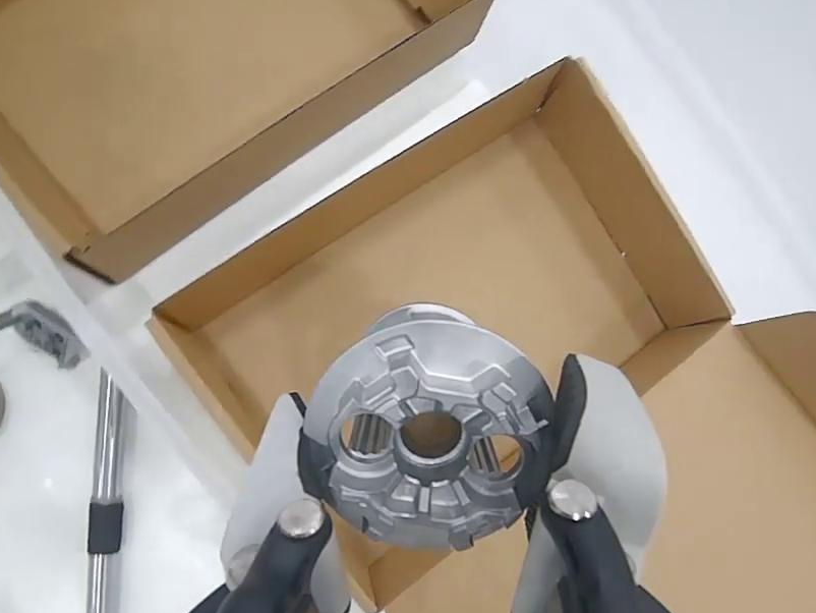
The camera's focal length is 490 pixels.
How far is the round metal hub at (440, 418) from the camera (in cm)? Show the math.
Actual size: about 5.5 cm
Endpoints: (369, 537), (492, 332)
Size in the image = sqrt((492 - 369)^2 + (537 - 332)^2) = 239 px
Distance = focal length * actual size / size in the image = 490 * 5.5 / 239 = 11.3 cm
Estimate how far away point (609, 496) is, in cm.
9.0
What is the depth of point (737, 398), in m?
0.333
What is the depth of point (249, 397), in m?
0.325
